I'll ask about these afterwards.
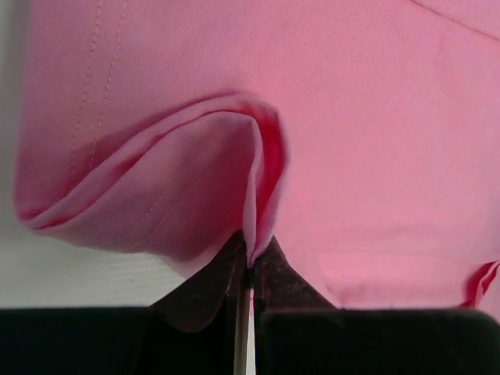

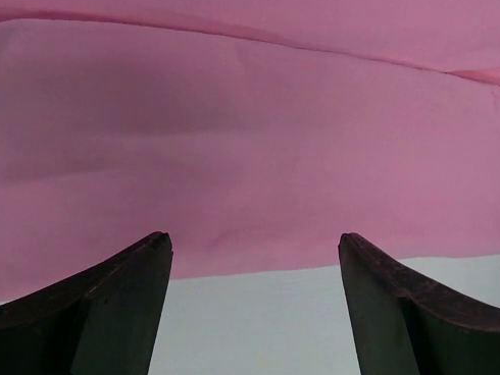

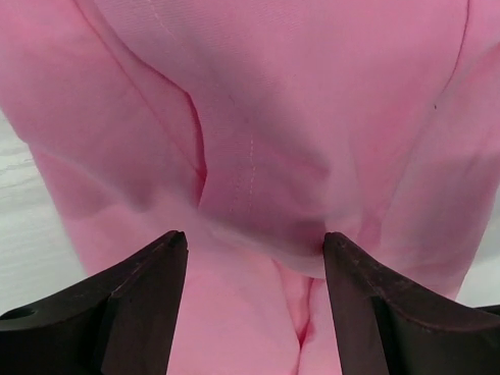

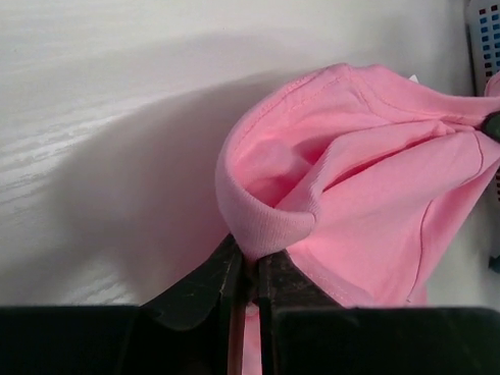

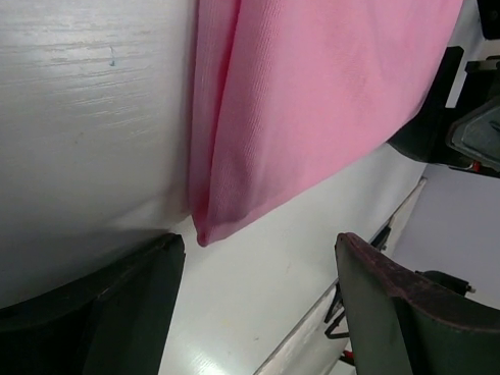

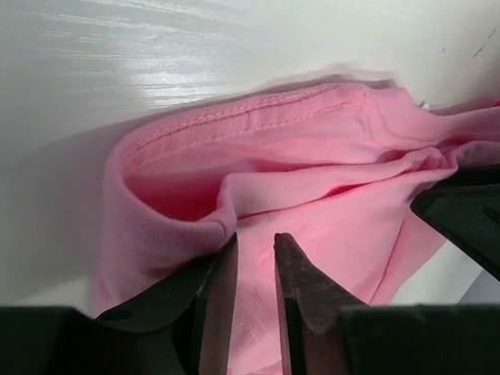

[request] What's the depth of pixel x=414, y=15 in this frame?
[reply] Approximately 15.6 cm
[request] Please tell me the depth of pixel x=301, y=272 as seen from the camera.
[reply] Approximately 9.9 cm
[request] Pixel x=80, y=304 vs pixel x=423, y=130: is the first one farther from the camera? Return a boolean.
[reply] False
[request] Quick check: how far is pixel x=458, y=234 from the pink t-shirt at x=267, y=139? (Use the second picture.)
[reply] Approximately 17.2 cm
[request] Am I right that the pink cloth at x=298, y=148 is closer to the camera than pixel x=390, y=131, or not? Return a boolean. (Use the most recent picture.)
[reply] True
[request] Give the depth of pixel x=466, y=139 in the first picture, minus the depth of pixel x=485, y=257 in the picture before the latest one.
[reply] -53.4 cm
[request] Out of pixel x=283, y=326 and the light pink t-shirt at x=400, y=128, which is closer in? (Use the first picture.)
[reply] Pixel x=283, y=326
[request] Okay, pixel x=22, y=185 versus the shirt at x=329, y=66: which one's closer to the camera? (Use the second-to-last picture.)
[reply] Pixel x=22, y=185
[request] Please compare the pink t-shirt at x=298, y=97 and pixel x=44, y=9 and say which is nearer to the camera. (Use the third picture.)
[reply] Pixel x=44, y=9
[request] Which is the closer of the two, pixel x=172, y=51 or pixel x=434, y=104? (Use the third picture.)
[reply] Pixel x=172, y=51
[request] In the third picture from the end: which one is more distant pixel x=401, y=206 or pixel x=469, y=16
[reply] Pixel x=469, y=16
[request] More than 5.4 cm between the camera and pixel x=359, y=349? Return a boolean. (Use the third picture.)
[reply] True
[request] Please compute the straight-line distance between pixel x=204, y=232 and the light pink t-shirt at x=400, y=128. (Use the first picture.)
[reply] Approximately 11.2 cm
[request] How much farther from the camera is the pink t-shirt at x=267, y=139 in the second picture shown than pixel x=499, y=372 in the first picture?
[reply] 17.3 cm
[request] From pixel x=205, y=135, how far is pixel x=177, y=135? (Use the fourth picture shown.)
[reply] Approximately 1.6 cm
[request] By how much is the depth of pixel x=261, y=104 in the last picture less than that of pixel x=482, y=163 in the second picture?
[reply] 12.3 cm
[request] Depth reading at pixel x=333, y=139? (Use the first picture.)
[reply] Approximately 18.0 cm
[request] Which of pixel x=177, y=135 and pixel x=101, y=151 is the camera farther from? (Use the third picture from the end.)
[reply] Pixel x=177, y=135
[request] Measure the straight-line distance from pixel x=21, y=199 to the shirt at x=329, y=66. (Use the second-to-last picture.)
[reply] Approximately 11.1 cm
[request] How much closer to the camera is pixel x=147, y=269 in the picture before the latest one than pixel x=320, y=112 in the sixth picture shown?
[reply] 3.0 cm
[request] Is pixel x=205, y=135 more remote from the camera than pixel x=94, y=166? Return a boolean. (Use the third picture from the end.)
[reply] True
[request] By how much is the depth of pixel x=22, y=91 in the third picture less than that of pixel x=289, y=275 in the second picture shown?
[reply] 12.1 cm
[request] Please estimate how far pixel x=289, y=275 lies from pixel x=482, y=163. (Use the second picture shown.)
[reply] Approximately 14.6 cm
